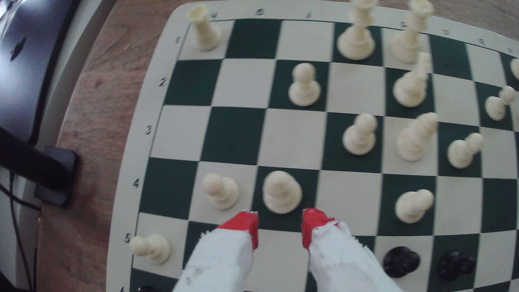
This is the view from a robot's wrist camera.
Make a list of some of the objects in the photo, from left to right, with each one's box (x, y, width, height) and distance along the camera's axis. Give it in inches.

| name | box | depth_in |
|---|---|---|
| black monitor stand | [0, 127, 79, 79] | 8.0 |
| green and white chessboard | [107, 0, 412, 292] | 8.2 |
| white chess piece | [129, 234, 42, 30] | 7.2 |
| white chess piece | [186, 4, 36, 47] | 8.7 |
| white chess piece | [202, 173, 37, 37] | 7.3 |
| white chess piece | [263, 171, 39, 43] | 6.9 |
| white chess piece | [288, 63, 33, 44] | 7.9 |
| white chess piece | [337, 0, 41, 60] | 8.0 |
| white chess piece | [342, 113, 35, 42] | 7.3 |
| black chess piece | [382, 246, 38, 32] | 6.4 |
| white chess piece | [390, 0, 45, 64] | 7.9 |
| white chess piece | [393, 52, 38, 55] | 7.4 |
| white chess piece | [395, 189, 39, 35] | 6.7 |
| white chess piece | [397, 112, 41, 49] | 7.1 |
| black chess piece | [438, 251, 38, 30] | 6.2 |
| white chess piece | [447, 133, 37, 36] | 6.9 |
| white chess piece | [485, 86, 31, 35] | 7.2 |

